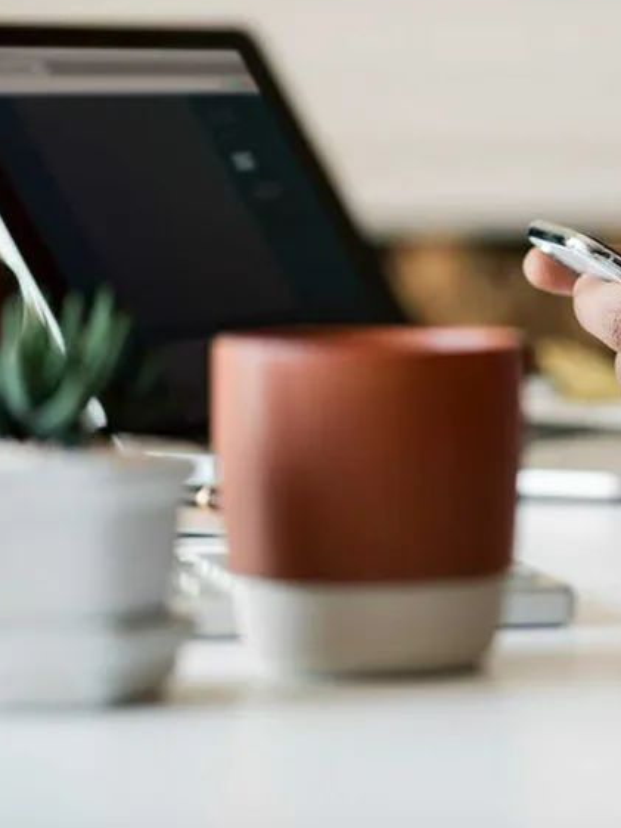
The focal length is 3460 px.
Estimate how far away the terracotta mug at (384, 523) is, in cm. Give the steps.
Edges: (365, 329), (365, 676)
True size ≈ 9.2 cm
Apparent size = 676 − 329 = 347 px
Depth = focal length × true size ÷ apparent size = 3460 × 9.2 ÷ 347 = 91.7 cm
